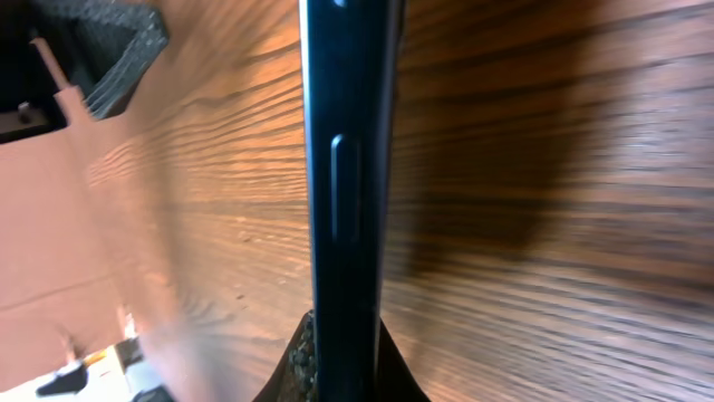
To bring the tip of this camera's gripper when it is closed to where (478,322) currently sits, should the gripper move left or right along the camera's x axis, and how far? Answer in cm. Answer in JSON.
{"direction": "right", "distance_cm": 4.1}

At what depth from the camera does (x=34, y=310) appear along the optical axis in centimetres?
69.3

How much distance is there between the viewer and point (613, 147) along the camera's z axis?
80mm

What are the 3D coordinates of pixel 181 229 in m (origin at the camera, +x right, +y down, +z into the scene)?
(-0.156, 0.027, 0.326)

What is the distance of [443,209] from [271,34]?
0.349 ft

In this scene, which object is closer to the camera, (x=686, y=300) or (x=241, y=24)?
(x=686, y=300)

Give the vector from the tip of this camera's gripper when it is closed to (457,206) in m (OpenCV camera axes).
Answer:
(0.032, -0.033, 0.017)

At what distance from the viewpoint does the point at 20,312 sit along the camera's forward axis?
2.232 ft

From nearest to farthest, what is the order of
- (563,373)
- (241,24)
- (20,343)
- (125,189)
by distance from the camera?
(563,373) < (241,24) < (125,189) < (20,343)

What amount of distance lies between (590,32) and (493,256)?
0.062 metres

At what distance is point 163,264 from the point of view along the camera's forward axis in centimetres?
41.4

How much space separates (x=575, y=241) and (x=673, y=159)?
2.7 centimetres

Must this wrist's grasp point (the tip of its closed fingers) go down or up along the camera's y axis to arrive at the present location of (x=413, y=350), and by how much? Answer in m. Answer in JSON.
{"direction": "down", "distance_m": 0.025}

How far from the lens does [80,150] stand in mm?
646

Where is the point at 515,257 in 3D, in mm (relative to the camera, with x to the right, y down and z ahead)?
(46, 17, 103)

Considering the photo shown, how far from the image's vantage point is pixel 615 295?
0.287 feet

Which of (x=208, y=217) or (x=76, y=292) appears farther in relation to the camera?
(x=76, y=292)

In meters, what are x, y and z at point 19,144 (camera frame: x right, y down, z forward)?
(-0.638, -0.105, 0.684)

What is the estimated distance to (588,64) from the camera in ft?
0.260

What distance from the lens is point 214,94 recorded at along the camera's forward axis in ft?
0.683

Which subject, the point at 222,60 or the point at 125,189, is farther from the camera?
the point at 125,189

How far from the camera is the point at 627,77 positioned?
7.5 cm

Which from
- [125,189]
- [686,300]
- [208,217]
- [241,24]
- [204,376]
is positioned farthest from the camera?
[125,189]

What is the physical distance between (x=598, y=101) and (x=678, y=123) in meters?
0.015

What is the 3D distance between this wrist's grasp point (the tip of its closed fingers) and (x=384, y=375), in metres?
0.034

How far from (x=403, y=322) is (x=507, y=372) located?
0.137ft
